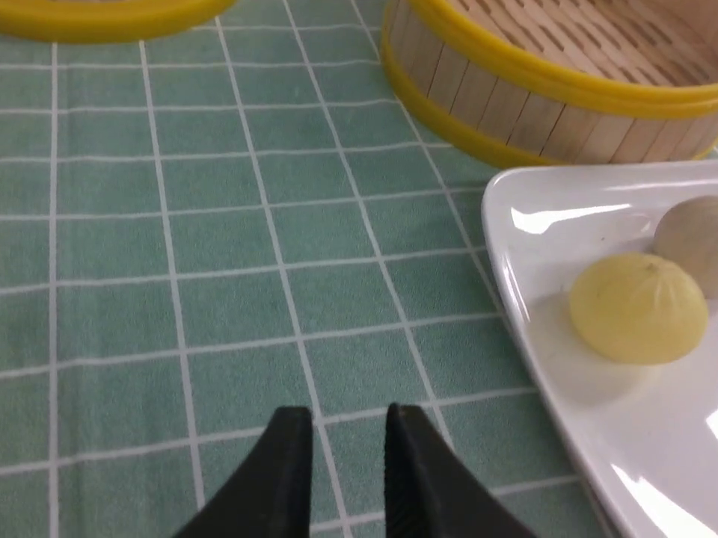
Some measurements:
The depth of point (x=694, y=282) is 29.7 cm.
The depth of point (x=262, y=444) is 9.4 cm.
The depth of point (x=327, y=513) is 24.6 cm.
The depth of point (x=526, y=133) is 36.9 cm.
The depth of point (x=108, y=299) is 28.7 cm.
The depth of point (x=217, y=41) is 42.7 cm.
